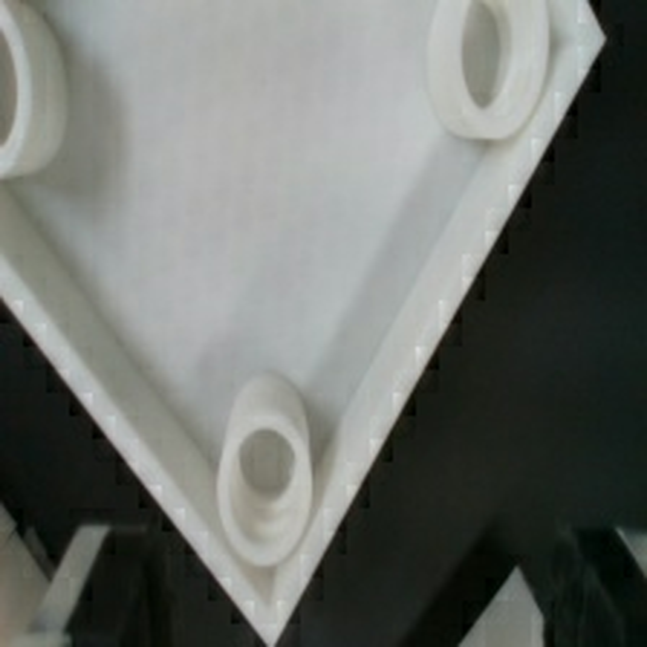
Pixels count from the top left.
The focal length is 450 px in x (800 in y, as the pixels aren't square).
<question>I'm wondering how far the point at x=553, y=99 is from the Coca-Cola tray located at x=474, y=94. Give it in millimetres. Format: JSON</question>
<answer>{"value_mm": null}</answer>
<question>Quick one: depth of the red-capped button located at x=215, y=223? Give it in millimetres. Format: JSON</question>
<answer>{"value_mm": null}</answer>
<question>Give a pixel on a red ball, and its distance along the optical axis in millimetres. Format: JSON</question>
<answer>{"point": null, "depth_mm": null}</answer>
<question>Point to the large white square panel, then give the depth in millimetres. Format: JSON</question>
<answer>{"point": [261, 261], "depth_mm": 172}</answer>
